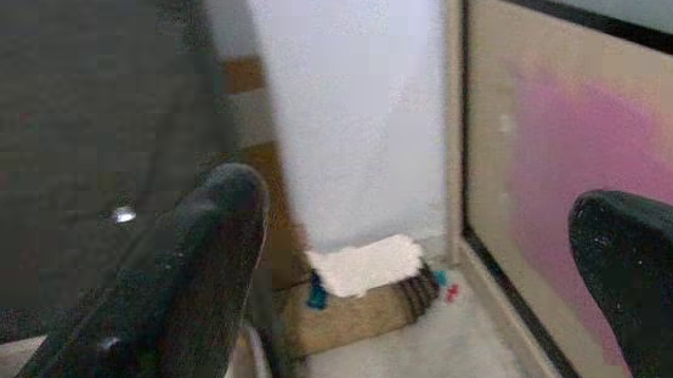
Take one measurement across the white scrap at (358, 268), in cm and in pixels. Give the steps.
Real span ≈ 22.9 cm
Endpoints: (320, 276), (419, 257)
Span in pixels = √((419 − 320)² + (276 − 257)²) = 101 px
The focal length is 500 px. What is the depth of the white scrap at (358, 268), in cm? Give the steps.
Distance = focal length × real span / span in pixels = 500 × 22.9 / 101 = 113.4 cm
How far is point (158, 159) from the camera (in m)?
0.57
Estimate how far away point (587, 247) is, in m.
0.10
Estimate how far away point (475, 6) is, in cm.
90.4
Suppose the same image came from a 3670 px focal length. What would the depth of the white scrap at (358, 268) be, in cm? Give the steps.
Distance = focal length × real span / span in pixels = 3670 × 22.9 / 101 = 832.1 cm
